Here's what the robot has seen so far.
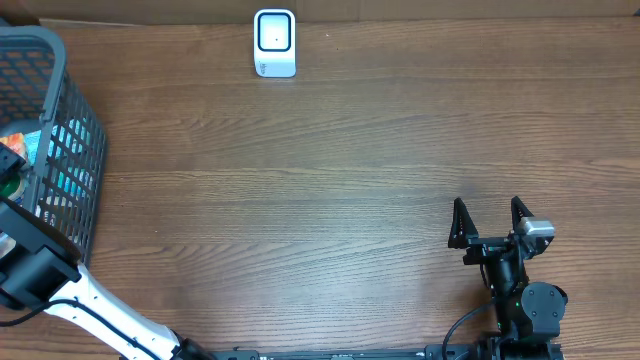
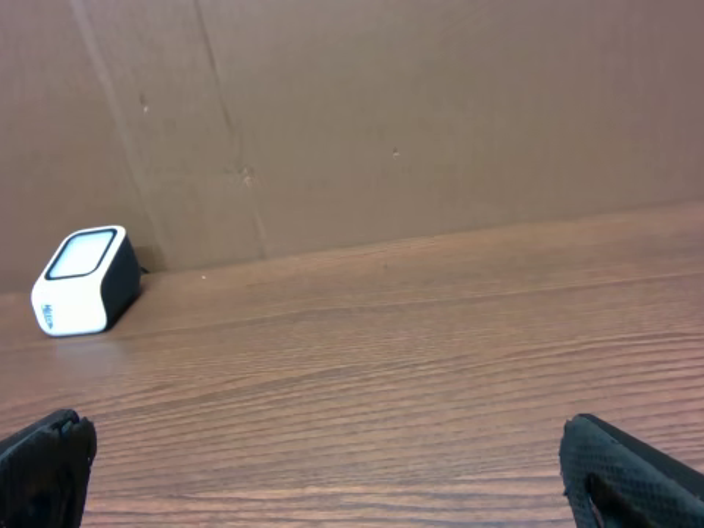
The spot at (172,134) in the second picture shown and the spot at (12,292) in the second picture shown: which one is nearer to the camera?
the spot at (172,134) in the second picture shown
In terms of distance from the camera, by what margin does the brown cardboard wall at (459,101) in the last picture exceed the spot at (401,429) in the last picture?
about 0.219 m
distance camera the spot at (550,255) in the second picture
about 0.527 m
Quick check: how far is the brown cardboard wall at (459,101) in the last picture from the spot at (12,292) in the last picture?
about 0.697 m
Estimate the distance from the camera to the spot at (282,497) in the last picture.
about 0.302 m
